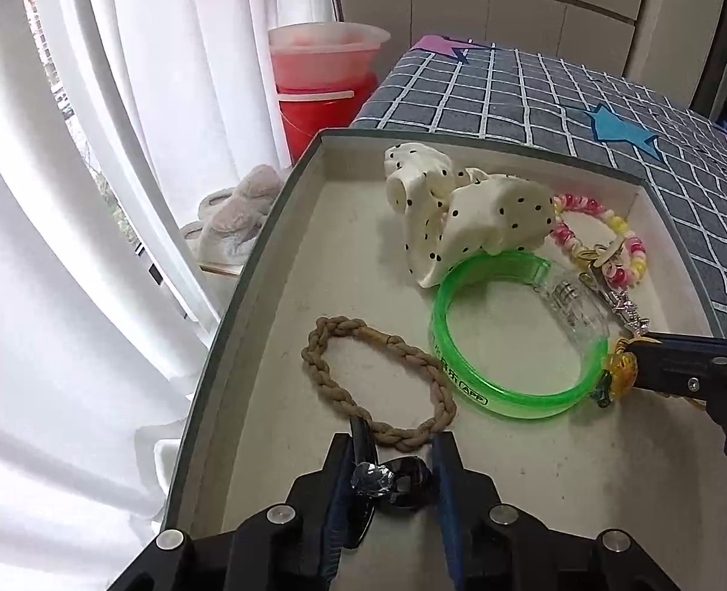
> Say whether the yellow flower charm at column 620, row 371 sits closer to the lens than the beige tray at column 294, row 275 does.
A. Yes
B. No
A.
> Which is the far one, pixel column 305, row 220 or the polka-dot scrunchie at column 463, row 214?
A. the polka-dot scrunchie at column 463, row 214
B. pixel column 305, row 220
B.
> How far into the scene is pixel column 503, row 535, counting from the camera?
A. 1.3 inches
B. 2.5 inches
B.
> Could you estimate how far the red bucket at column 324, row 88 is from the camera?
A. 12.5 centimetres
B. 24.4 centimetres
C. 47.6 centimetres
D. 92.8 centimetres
D.
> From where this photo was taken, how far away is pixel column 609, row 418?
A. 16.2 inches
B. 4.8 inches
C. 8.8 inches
B.
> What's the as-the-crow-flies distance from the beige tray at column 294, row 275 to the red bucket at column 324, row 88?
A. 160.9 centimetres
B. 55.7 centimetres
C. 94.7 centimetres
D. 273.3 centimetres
C.
